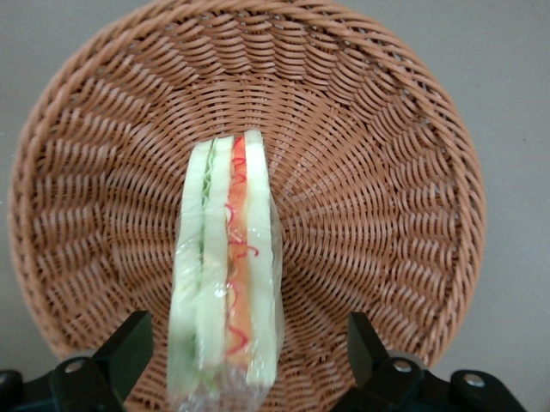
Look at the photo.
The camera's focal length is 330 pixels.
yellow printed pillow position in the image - no yellow printed pillow visible
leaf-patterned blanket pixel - not in view
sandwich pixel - 228,283
